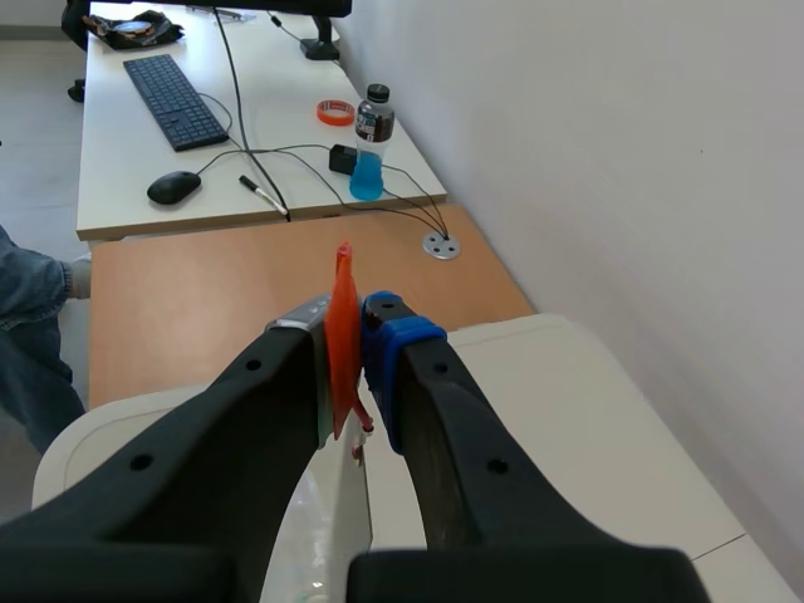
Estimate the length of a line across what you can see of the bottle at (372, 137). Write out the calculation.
Physical span ≈ 22.4 cm
Edges: (362, 198), (381, 84)
Apparent span = sqrt((381 - 362)^2 + (198 - 84)^2) = 116 px
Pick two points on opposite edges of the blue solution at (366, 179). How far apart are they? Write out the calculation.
Physical span ≈ 9.3 cm
Edges: (366, 152), (366, 200)
Apparent span = 200 - 152 = 48 px
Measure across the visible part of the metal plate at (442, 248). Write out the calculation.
Physical span ≈ 7.2 cm
Edges: (424, 242), (460, 251)
Apparent span = sqrt((460 - 424)^2 + (251 - 242)^2) = 37 px
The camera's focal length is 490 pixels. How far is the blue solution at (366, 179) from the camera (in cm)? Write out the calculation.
Depth = focal length * physical span / apparent span = 490 * 9.3 / 48 = 94.9 cm
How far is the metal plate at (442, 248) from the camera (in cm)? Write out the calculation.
Depth = focal length * physical span / apparent span = 490 * 7.2 / 37 = 95.4 cm
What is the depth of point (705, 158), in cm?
54.5
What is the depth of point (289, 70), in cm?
128.8
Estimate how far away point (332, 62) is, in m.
1.368
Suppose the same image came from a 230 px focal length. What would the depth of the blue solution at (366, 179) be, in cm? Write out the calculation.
Depth = focal length * physical span / apparent span = 230 * 9.3 / 48 = 44.6 cm
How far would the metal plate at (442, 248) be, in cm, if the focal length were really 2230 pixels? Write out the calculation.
Depth = focal length * physical span / apparent span = 2230 * 7.2 / 37 = 433.9 cm
